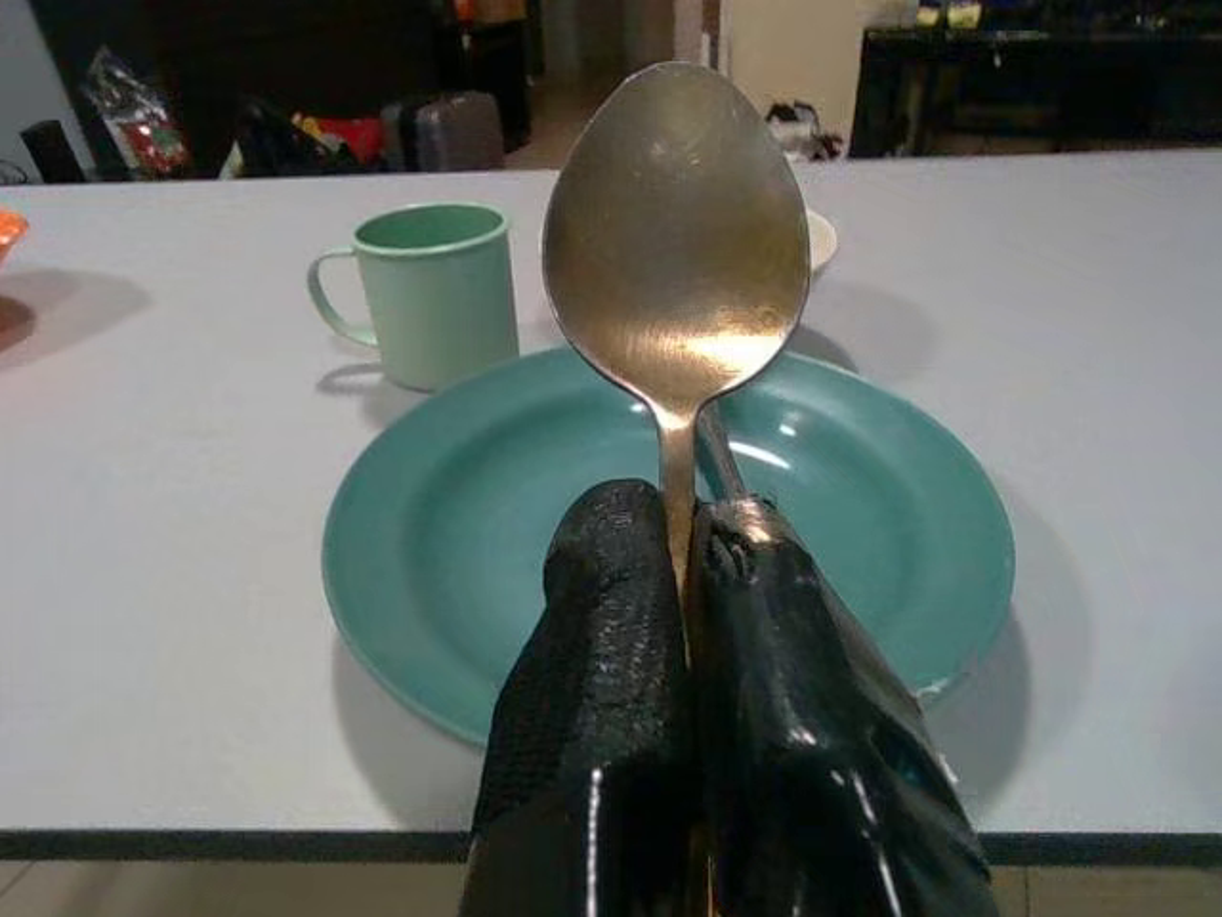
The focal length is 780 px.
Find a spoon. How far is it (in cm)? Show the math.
Location: (676, 256)
Endpoints: (592, 364), (808, 267)
Apparent span = sqrt((808 - 592)^2 + (364 - 267)^2) = 237 px
Real span ≈ 3.7 cm
Distance = focal length * real span / apparent span = 780 * 3.7 / 237 = 12.2 cm
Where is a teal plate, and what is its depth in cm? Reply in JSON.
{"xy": [447, 511], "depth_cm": 29.4}
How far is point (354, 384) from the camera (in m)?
0.408
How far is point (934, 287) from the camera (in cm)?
48.9
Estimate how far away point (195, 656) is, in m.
0.261
